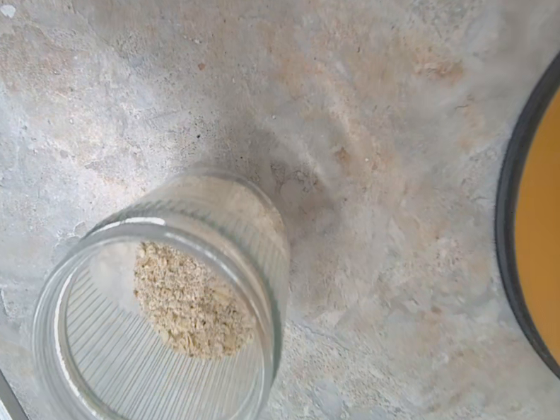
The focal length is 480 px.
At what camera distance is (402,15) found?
0.245 m

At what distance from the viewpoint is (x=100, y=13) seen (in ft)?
0.828

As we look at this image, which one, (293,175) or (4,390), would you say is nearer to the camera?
(293,175)

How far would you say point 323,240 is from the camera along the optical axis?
0.894ft

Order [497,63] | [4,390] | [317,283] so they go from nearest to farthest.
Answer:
[497,63]
[317,283]
[4,390]

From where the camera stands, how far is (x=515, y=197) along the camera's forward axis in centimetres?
25.0

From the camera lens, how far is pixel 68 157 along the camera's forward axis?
0.271 meters

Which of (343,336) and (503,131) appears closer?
(503,131)

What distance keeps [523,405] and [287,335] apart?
0.131 m

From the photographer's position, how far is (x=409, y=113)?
25.5 centimetres

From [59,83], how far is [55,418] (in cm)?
20.8

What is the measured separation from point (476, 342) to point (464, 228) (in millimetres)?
60

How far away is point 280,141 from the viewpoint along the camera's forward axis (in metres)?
0.262

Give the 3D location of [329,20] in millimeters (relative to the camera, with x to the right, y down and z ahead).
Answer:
(24, -92, 247)

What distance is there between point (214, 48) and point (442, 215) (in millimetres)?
147

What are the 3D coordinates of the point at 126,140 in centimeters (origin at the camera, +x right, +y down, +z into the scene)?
(-9.1, -3.8, 26.7)

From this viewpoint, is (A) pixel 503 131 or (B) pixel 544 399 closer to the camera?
(A) pixel 503 131

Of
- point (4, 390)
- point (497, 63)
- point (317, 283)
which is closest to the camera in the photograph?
point (497, 63)

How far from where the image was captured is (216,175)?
0.268 m

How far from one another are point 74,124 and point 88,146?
0.58 inches

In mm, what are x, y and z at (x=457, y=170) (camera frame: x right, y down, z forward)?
(89, -20, 260)

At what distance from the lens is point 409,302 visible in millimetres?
277

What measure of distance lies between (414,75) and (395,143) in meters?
0.034
